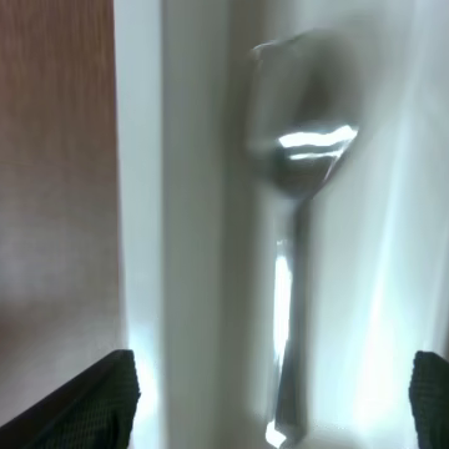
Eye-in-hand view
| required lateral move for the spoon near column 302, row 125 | Right. |
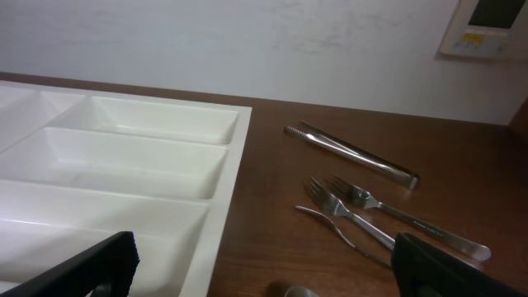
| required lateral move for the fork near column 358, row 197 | Right. |
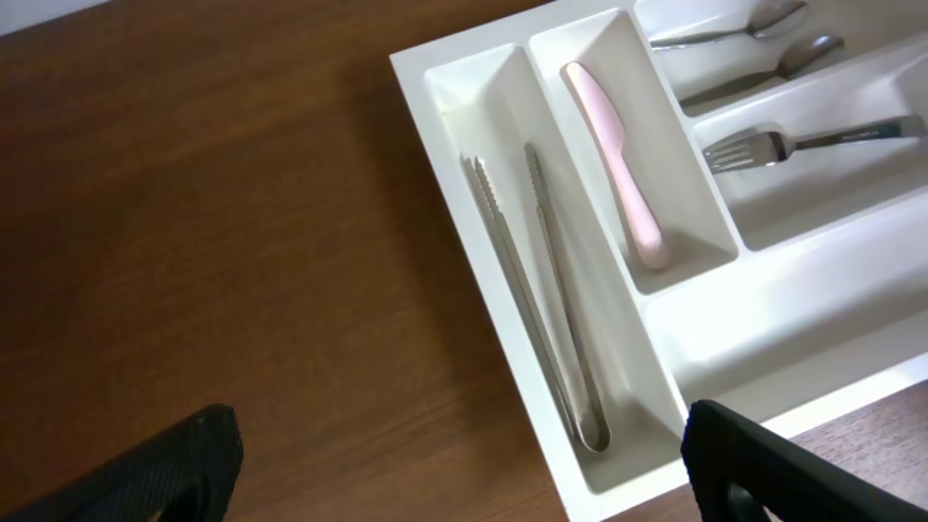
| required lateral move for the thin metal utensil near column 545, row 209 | Right. |
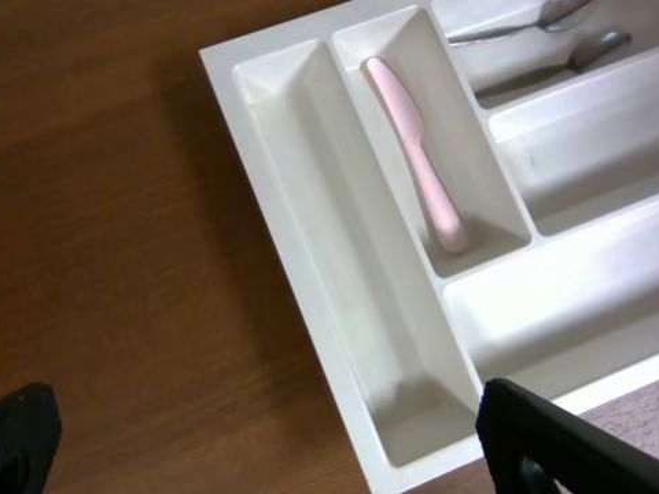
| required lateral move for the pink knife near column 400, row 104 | Right. |
